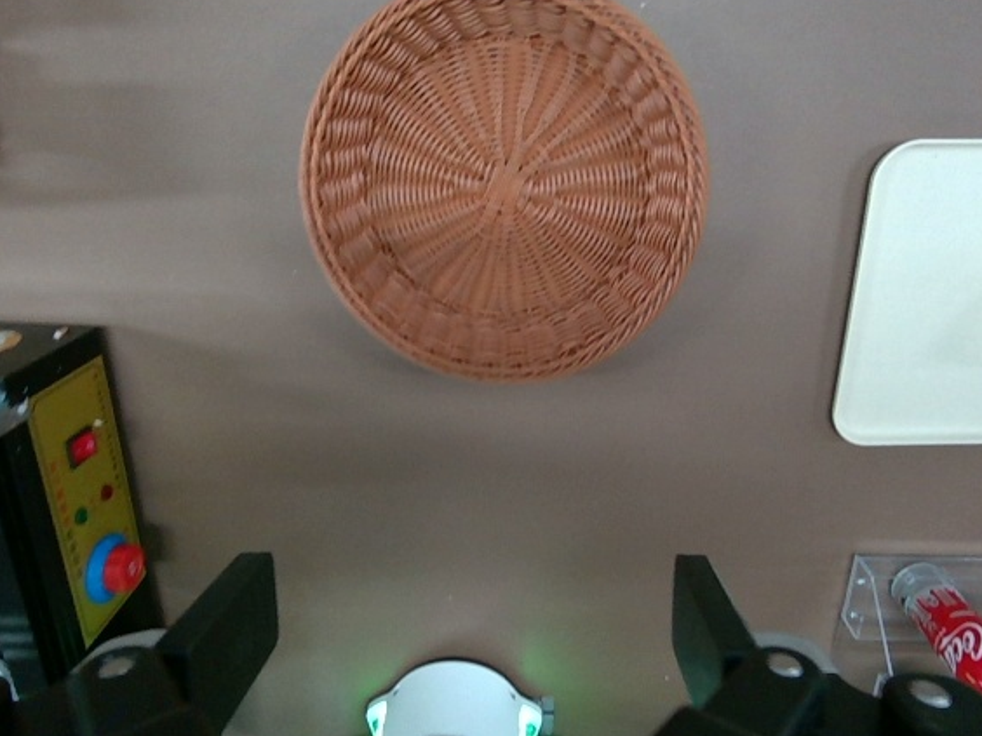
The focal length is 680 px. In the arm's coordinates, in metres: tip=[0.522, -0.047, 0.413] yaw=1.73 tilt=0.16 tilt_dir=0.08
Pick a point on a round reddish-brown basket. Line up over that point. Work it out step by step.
Round reddish-brown basket: at (504, 157)
Spot straight below the gripper: (518, 251)
Gap right in the image: about -0.010 m
Gap up in the image: about 0.074 m
Image right, in the arm's axes = (cos(yaw), sin(yaw)) = (cos(1.73), sin(1.73)) = (-0.159, 0.987)
Image up, in the arm's axes = (-sin(yaw), cos(yaw)) = (-0.987, -0.159)
Move = gap right * image right + gap up * image up = -0.010 * (-0.159, 0.987) + 0.074 * (-0.987, -0.159) = (-0.071, -0.022) m
Goal = tip + move = (0.522, -0.047) + (-0.071, -0.022) = (0.451, -0.069) m
Distance to move = sqrt((-0.071)^2 + (-0.022)^2) = 0.074 m
Lined up already (within 0.02 m)? 0.074 >= 0.02, so no
